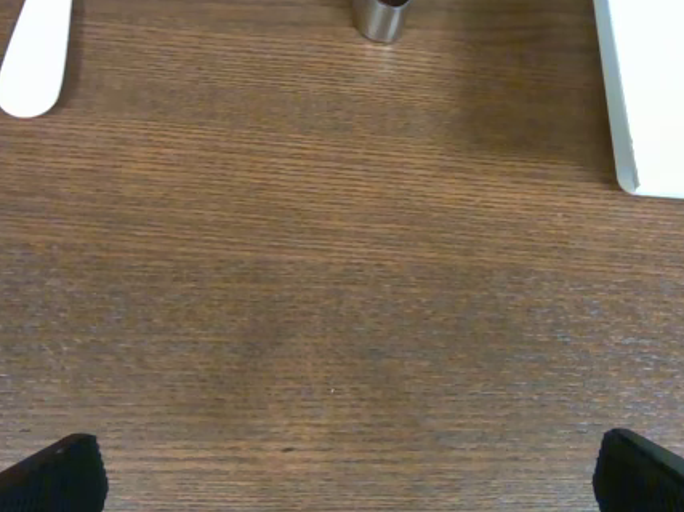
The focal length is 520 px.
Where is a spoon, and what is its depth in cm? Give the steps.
Pixel: (29, 80)
Edges: (10, 42), (65, 58)
Size in the image = sqrt((65 - 10)**2 + (58 - 42)**2) = 57 px
Physical size ~ 2.2 cm
Depth = focal length * physical size / size in the image = 520 * 2.2 / 57 = 20.1 cm
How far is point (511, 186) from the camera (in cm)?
19.9
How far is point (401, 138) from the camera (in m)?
0.201
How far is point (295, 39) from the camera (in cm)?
21.0
